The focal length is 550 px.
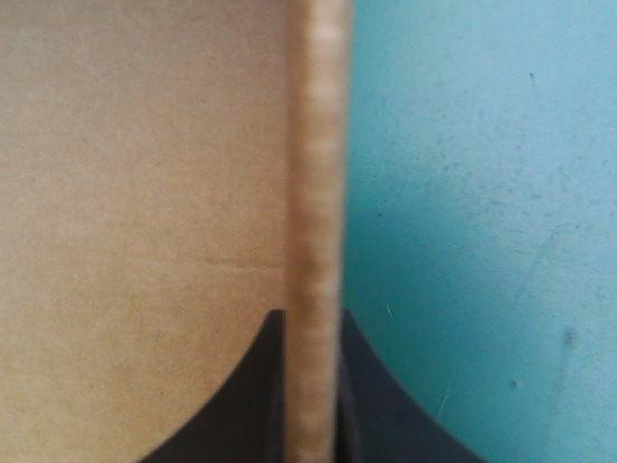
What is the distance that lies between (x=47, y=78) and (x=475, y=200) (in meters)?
0.238

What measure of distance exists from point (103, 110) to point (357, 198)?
204mm

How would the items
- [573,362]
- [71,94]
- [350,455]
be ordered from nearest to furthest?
[350,455]
[71,94]
[573,362]

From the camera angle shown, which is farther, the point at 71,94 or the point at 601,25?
the point at 601,25

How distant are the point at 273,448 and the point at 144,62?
11.9 cm

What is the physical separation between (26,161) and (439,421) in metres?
0.250

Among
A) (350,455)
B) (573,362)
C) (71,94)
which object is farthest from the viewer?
(573,362)

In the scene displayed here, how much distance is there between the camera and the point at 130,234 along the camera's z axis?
167 mm

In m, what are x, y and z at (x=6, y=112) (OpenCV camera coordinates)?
(-0.087, -0.034, 0.160)

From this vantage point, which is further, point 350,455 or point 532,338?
point 532,338

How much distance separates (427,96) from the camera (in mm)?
335

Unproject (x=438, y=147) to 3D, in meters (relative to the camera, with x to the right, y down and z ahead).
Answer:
(0.078, -0.050, 0.330)

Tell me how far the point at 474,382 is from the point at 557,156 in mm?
133

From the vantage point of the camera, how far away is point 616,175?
0.986ft

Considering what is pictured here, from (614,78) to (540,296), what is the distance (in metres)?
0.127

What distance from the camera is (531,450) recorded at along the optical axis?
30.0cm

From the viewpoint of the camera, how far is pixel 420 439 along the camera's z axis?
7.5cm

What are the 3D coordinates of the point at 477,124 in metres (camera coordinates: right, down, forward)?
(0.099, -0.063, 0.325)

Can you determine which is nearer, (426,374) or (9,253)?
(9,253)

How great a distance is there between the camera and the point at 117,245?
16.8 cm

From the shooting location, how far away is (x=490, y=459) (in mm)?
305

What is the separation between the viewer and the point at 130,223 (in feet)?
0.544

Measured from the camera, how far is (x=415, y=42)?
341mm
